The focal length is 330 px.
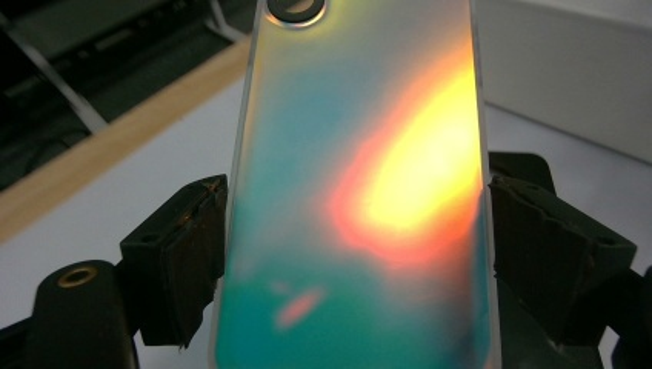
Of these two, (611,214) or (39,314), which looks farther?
(611,214)

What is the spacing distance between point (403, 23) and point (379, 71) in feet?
0.057

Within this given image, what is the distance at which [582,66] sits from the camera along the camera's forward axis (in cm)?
22.3

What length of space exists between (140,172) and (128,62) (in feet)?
5.611

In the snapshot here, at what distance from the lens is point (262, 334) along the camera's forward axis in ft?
0.259

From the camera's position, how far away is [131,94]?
4.931ft

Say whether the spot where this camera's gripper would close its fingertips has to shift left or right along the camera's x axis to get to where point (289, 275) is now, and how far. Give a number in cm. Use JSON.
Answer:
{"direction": "left", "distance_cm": 1.8}

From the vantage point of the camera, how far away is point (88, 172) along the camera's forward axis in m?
0.341

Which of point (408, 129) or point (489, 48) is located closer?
point (408, 129)

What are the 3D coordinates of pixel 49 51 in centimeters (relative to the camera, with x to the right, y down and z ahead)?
(-105.5, -51.1, 126.6)

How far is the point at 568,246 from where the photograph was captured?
65 mm

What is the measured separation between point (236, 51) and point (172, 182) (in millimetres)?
233

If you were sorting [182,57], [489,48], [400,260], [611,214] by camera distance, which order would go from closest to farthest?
[400,260], [611,214], [489,48], [182,57]

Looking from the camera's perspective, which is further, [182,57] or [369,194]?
[182,57]

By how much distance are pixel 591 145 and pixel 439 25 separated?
0.780 ft

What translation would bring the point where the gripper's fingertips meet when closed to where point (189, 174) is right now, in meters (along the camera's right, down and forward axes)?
(-0.129, -0.017, 0.179)

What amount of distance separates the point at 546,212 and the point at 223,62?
0.436 m

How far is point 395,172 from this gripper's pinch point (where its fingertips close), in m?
0.030

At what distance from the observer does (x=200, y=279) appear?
7.4cm

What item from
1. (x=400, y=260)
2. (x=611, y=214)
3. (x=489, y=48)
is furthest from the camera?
(x=489, y=48)

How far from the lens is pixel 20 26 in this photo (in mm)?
1168

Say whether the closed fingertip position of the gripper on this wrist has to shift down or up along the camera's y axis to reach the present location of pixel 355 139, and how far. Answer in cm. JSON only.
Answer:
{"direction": "up", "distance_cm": 2.0}

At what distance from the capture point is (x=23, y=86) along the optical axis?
1.623 meters

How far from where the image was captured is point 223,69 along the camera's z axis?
1.380ft

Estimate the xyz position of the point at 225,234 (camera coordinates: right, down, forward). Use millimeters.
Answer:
(-26, 13, 85)

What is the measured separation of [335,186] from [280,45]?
4.5 centimetres

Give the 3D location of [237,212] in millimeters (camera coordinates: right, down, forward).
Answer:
(-23, 7, 86)
